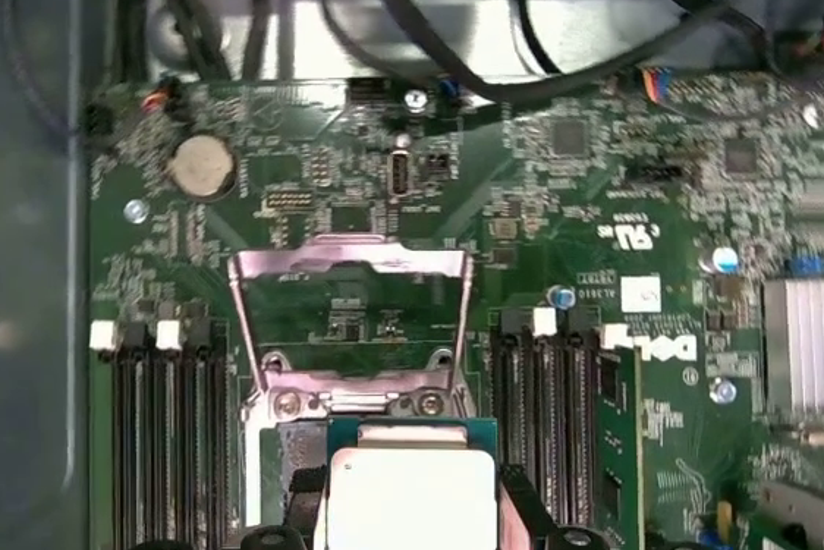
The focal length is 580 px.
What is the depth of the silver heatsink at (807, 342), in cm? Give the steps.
Real size ~ 4.1 cm
Edge pixels: (806, 280), (809, 410)
Apparent size = sqrt((809 - 806)**2 + (410 - 280)**2) = 130 px
Depth = focal length * real size / apparent size = 580 * 4.1 / 130 = 18.3 cm
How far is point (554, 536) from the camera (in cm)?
10.8
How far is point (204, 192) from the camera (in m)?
0.19
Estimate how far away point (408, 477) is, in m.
0.15
